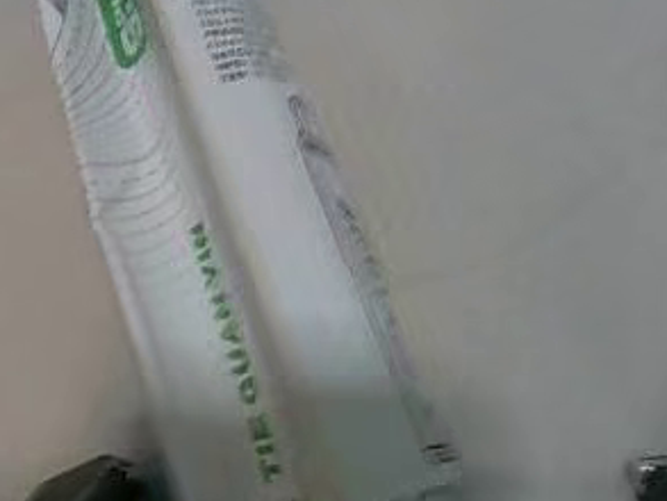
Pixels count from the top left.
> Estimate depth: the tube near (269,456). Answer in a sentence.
By my estimate, the tube near (269,456) is 0.096 metres from the camera.
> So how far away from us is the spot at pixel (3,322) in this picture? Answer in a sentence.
The scene depth at the spot at pixel (3,322) is 0.111 metres.
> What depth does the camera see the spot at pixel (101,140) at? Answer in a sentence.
Seen from the camera, the spot at pixel (101,140) lies at a depth of 0.123 metres.
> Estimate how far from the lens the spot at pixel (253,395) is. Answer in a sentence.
Measured from the camera, the spot at pixel (253,395) is 0.100 metres away.
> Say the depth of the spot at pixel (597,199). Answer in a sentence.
The spot at pixel (597,199) appears at a camera distance of 0.115 metres.
